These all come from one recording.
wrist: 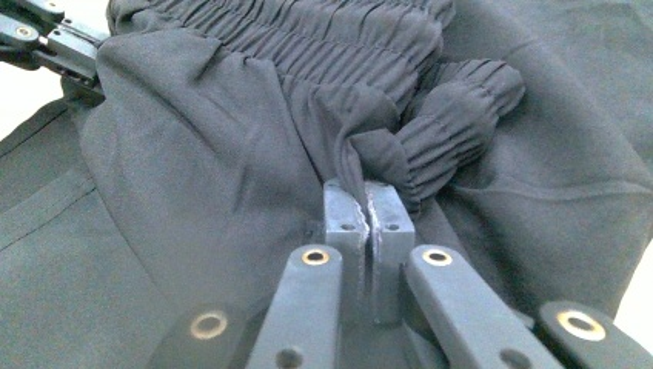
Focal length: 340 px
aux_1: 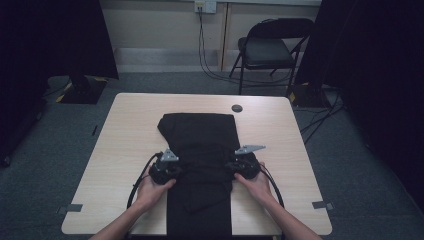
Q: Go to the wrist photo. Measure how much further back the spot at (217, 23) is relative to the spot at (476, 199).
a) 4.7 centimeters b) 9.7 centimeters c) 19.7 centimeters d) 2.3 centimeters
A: a
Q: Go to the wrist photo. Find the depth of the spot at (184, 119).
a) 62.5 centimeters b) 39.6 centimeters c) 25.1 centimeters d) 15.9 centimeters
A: d
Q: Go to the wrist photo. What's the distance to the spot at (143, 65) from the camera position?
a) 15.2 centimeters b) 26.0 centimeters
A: a
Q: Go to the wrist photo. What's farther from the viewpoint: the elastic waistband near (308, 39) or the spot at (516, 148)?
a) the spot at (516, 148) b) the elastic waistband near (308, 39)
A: b
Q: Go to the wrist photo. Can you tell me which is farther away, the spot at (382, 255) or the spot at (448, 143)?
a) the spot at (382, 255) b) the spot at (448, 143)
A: b
